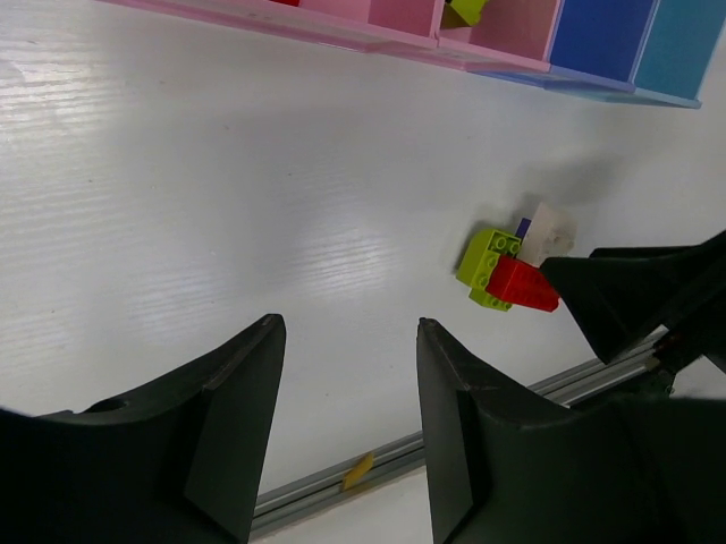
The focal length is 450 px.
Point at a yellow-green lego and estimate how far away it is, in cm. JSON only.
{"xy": [492, 243], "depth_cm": 33.4}
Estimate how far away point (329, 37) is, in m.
0.246
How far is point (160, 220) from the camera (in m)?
0.254
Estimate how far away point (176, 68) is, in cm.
23.0
